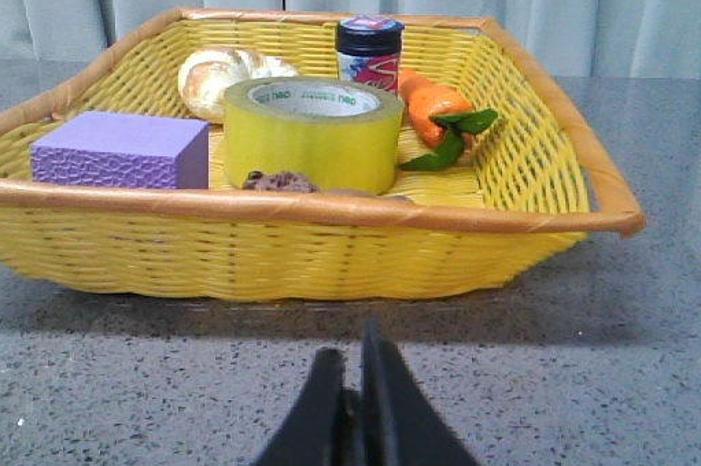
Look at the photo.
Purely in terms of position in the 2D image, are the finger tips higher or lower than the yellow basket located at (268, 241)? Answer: lower
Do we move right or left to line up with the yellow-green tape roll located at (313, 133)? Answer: left
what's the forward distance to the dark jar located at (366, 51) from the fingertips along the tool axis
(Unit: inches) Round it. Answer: around 15 in
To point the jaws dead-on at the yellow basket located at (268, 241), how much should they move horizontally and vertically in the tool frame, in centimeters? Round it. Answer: 3 cm left / 3 cm down
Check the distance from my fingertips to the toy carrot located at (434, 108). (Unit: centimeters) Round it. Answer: around 37 cm
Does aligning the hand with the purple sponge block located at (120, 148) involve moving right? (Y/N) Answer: N
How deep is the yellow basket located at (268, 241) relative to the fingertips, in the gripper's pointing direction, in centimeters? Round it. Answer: around 14 cm
